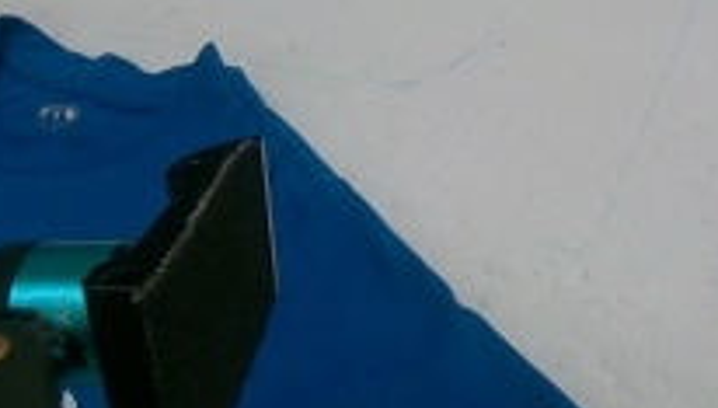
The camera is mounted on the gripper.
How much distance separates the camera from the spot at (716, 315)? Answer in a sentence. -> In this image, the depth of the spot at (716, 315) is roughly 189 mm.
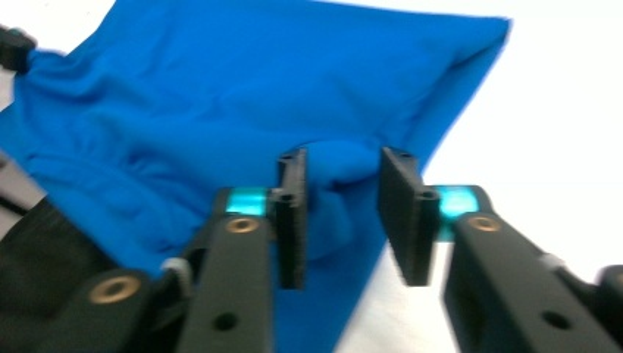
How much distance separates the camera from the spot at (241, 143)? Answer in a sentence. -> In this image, the depth of the spot at (241, 143) is roughly 184 mm.
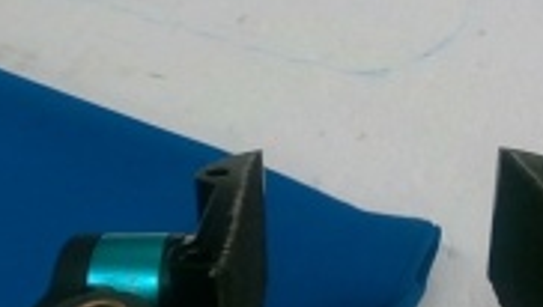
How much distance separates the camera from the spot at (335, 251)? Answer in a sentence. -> In this image, the depth of the spot at (335, 251) is roughly 161 mm.
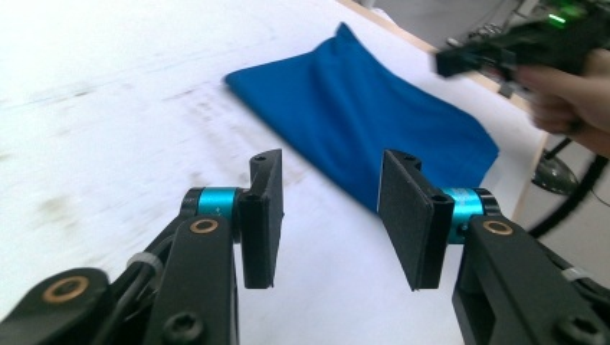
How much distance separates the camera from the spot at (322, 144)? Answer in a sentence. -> In this image, the depth of the spot at (322, 144) is roughly 261 mm.
